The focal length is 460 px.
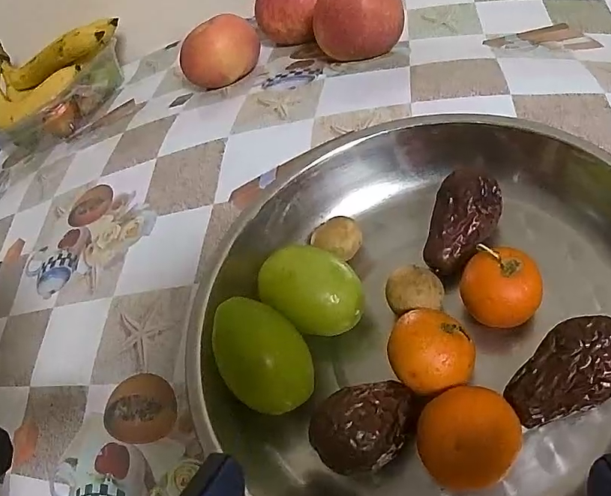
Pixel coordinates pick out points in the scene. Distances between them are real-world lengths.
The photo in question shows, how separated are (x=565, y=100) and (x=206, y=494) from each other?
0.998 feet

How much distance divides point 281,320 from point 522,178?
0.151 m

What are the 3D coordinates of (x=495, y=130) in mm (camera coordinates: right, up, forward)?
(100, 68, 234)

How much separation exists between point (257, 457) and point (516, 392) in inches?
4.37

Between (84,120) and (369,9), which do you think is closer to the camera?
(369,9)

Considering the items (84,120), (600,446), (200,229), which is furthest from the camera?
(84,120)

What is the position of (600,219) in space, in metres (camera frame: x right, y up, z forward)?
(0.148, 0.020, 0.200)

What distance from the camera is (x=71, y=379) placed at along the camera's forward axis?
10.49 inches

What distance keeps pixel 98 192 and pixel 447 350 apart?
329 mm

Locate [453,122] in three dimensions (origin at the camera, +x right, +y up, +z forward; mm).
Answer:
(79, 73, 242)

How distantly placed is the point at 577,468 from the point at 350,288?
0.417 feet

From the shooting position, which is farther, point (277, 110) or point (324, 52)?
point (324, 52)

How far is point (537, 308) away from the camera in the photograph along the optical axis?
0.587ft

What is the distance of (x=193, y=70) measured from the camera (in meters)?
0.395

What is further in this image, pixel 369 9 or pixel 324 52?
pixel 324 52

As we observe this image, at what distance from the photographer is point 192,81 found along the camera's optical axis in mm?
410

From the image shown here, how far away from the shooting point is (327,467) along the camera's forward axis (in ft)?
0.600

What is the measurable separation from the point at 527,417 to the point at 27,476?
295mm

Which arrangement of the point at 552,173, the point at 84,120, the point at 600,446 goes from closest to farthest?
the point at 600,446
the point at 552,173
the point at 84,120

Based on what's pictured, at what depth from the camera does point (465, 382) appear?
0.169 metres

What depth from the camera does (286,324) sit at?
0.195 m

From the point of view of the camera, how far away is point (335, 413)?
6.67 inches

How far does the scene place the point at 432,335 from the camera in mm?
171
